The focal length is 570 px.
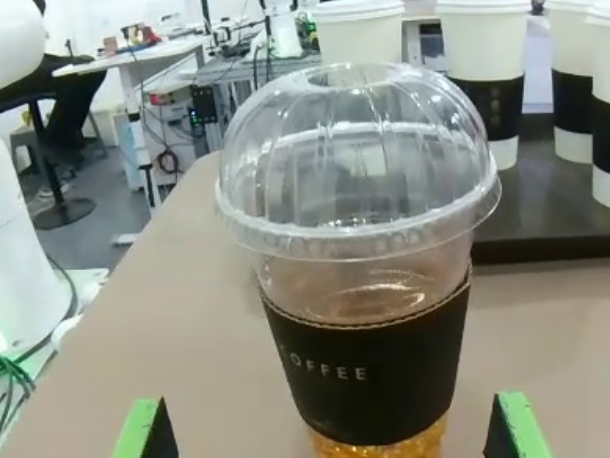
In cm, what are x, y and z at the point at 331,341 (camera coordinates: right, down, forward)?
(0.8, 3.5, 17.4)

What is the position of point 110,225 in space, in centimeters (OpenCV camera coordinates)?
(-94.4, -2.3, 265.7)

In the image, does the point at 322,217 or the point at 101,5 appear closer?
the point at 322,217

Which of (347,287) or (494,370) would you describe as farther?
(494,370)

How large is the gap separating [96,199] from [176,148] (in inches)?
24.32

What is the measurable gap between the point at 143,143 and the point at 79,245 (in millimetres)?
556

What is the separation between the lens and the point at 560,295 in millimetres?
346

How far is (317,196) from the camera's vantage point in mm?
150

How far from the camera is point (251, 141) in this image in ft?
0.532

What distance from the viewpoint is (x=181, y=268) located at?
17.60 inches

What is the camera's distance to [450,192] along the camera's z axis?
154 mm

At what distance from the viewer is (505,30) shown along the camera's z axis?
1.499ft

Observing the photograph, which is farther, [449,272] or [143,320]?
[143,320]

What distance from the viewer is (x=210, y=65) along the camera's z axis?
2268 millimetres

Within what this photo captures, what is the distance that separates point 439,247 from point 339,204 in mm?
31

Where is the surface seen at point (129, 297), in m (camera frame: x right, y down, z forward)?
(-0.134, 0.051, 0.416)

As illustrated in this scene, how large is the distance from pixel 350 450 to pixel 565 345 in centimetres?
16.3

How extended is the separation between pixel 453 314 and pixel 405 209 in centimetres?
5.0

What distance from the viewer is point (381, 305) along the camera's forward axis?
166mm

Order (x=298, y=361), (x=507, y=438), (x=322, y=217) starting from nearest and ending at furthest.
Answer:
(x=507, y=438), (x=322, y=217), (x=298, y=361)

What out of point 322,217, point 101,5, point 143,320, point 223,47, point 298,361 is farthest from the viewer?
point 223,47

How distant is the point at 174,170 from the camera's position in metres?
2.781

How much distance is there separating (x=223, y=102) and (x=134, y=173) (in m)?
1.127
